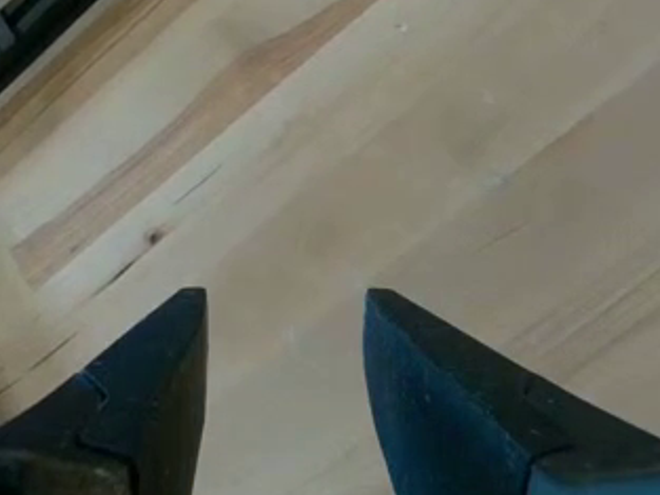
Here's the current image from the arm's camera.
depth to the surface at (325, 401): 27.3 cm
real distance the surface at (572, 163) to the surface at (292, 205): 10.6 cm
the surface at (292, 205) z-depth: 28.2 cm
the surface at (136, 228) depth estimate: 29.7 cm
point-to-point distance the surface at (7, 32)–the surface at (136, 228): 11.1 cm
